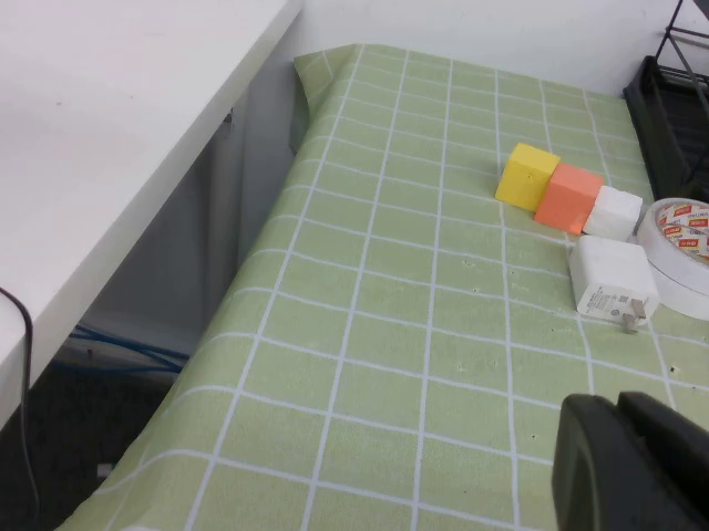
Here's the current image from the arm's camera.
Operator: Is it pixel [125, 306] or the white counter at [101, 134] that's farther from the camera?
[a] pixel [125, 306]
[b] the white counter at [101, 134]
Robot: [a] pixel [125, 306]
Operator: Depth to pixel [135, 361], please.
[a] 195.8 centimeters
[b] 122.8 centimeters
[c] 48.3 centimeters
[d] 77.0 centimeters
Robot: [b] 122.8 centimeters
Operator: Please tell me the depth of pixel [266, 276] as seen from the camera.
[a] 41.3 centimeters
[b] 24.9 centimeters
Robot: [a] 41.3 centimeters
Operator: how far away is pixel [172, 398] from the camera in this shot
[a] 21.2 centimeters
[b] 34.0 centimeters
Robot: [b] 34.0 centimeters
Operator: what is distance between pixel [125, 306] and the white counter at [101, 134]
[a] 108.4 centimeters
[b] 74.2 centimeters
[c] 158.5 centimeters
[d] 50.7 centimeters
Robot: [b] 74.2 centimeters
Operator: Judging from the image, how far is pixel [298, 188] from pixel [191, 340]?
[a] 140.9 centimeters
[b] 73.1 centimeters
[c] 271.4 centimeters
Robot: [b] 73.1 centimeters
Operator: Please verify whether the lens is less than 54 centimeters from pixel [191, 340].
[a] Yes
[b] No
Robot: [b] No
